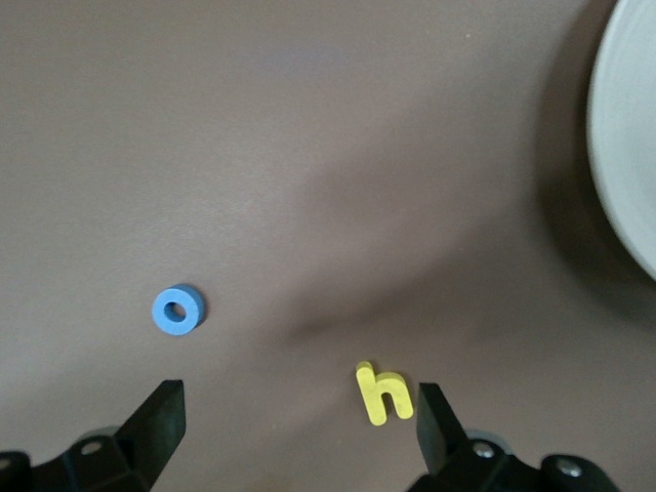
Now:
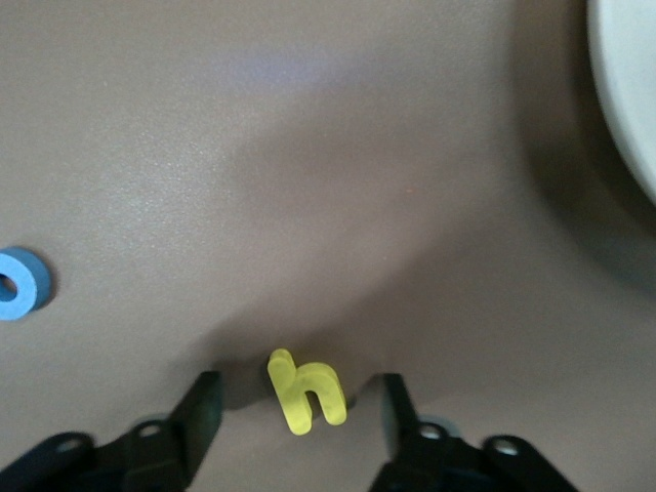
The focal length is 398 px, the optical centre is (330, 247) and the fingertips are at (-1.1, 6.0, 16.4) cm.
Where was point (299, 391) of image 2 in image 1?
[378, 392]
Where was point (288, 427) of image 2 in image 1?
[369, 420]
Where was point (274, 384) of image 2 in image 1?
[360, 386]
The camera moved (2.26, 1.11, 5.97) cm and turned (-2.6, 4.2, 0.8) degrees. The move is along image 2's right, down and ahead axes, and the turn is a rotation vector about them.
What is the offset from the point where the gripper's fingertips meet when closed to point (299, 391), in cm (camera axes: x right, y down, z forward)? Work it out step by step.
Same point in image 1: (378, 392)
Lens distortion: small
Corrected for the turn = (378, 392) rotated by (2.6, -4.2, -0.8) degrees = (350, 371)
Shift in x = 350 − 299 = 51 px
Pixels from centre = 350 − 330 = 20 px
Depth = (focal length × move right − pixels from centre × move ahead) ÷ shift = (398 × 2.26 − 20 × 5.97) ÷ 51 = (899.48 − 119.4) ÷ 51 = 780.08 ÷ 51 = 15.3 cm
Right of the camera = (x − centre x) × depth ÷ focal length = (299 − 330) × 15.3 ÷ 398 = -1.2 cm
Down from the camera = (y − centre y) × depth ÷ focal length = (391 − 247) × 15.3 ÷ 398 = 5.5 cm
Offset = (right, down, depth) − fingertips = (-1.2, 5.5, 15.3) − (-1.1, 6.0, 16.4) = (-0.1, -0.5, -1.1) cm
Would closing now pinch that exact spot? yes
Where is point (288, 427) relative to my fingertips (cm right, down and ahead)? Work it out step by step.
Same point in image 1: (369, 420)
Lens distortion: small
Corrected for the turn = (369, 420) rotated by (2.6, -4.2, -0.8) degrees = (341, 398)
Shift in x = 341 − 288 = 53 px
Pixels from centre = 341 − 330 = 11 px
Depth = (focal length × move right − pixels from centre × move ahead) ÷ shift = (398 × 2.26 − 11 × 5.97) ÷ 53 = (899.48 − 65.67) ÷ 53 = 833.81 ÷ 53 = 15.7 cm
Right of the camera = (x − centre x) × depth ÷ focal length = (288 − 330) × 15.7 ÷ 398 = -1.7 cm
Down from the camera = (y − centre y) × depth ÷ focal length = (427 − 247) × 15.7 ÷ 398 = 7.1 cm
Offset = (right, down, depth) − fingertips = (-1.7, 7.1, 15.7) − (-1.1, 6.0, 16.4) = (-0.6, 1.1, -0.7) cm
Would closing now pinch that exact spot? maybe
